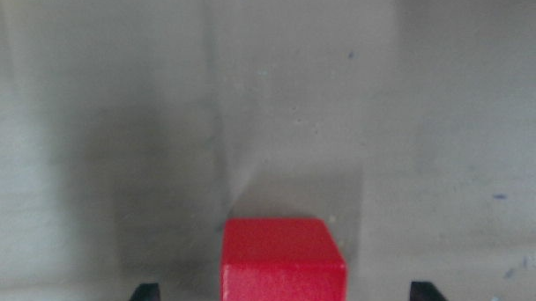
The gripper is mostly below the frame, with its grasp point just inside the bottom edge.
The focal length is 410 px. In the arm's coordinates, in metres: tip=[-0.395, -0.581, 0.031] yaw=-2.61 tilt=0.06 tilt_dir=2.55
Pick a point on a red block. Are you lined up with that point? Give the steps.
Red block: at (284, 271)
Spot straight below the gripper: (287, 291)
Offset right in the picture ≈ -0.002 m
Offset up in the picture ≈ 0.009 m
Picture right, in the arm's axes = (cos(yaw), sin(yaw)) = (cos(-2.61), sin(-2.61)) = (-0.862, -0.507)
Picture up, in the arm's axes = (-sin(yaw), cos(yaw)) = (0.507, -0.862)
Move = offset right × picture right + offset up × picture up = -0.002 × (-0.862, -0.507) + 0.009 × (0.507, -0.862) = (0.006, -0.007) m
Target = tip + move = (-0.395, -0.581) + (0.006, -0.007) = (-0.389, -0.588) m
Distance to move = √(0.006² + (-0.007)²) = 0.009 m
Lined up (within 0.02 m)? 0.009 < 0.02, so yes
